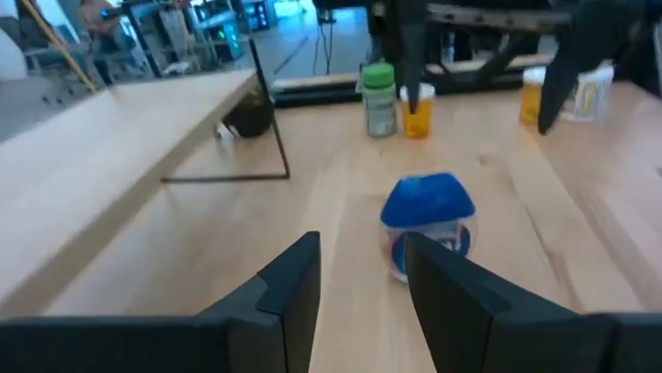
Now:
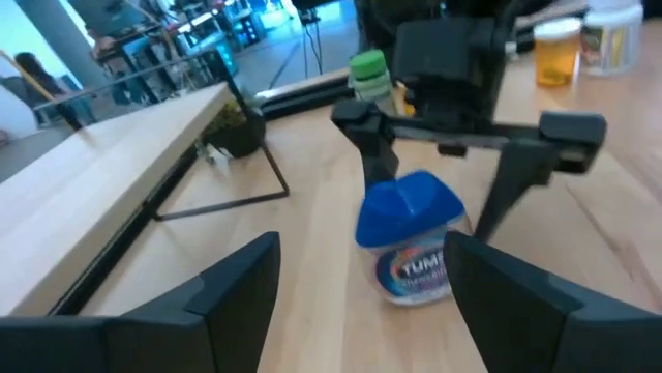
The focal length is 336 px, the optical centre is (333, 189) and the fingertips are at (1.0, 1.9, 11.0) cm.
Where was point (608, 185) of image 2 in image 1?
[557, 210]
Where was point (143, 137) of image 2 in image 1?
[172, 108]
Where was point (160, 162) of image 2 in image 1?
[192, 134]
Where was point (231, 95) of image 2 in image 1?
[256, 82]
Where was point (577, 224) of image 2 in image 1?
[526, 235]
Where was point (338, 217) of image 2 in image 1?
[332, 203]
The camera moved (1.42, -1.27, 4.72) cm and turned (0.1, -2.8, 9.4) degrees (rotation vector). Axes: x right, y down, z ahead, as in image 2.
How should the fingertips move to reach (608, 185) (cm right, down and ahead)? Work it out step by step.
In image 1: (557, 210)
Lens distortion: small
Without the rotation = (557, 210) rotated by (-0.1, 2.8, -9.4) degrees = (582, 172)
Shift in x = 582 - 608 = -26 px
Pixels from centre = 582 - 333 = 249 px
Depth = (focal length × move right - pixels from centre × move ahead) / shift = (336 × 1.42 - 249 × 4.72) / (-26) = (477.12 - 1175.28) / (-26) = -698.16 / (-26) = 26.9 cm
Right of the camera ≈ 22.3 cm
Down from the camera ≈ -0.3 cm
From the fingertips = (right, down, depth) - fingertips = (22.3, -0.3, 26.9) - (1.0, 1.9, 11.0) = (21.3, -2.2, 15.9) cm
Would the fingertips close on that exact spot? no
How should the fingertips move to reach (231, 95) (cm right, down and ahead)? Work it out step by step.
In image 1: (256, 82)
Lens distortion: small
Without the rotation = (256, 82) rotated by (-0.1, 2.8, -9.4) degrees = (257, 96)
Shift in x = 257 - 231 = 26 px
Pixels from centre = 257 - 333 = -76 px
Depth = (focal length × move right - pixels from centre × move ahead) / shift = (336 × 1.42 - (-76) × 4.72) / 26 = (477.12 - (-358.72)) / 26 = 835.84 / 26 = 32.1 cm
Right of the camera = (x - centre x) × depth / focal length = (231 - 333) × 32.1 / 336 = -9.7 cm
Down from the camera = (y - centre y) × depth / focal length = (95 - 189) × 32.1 / 336 = -9.0 cm
From the fingertips = (right, down, depth) - fingertips = (-9.7, -9.0, 32.1) - (1.0, 1.9, 11.0) = (-10.7, -10.9, 21.1) cm
Would the fingertips close on that exact spot? no
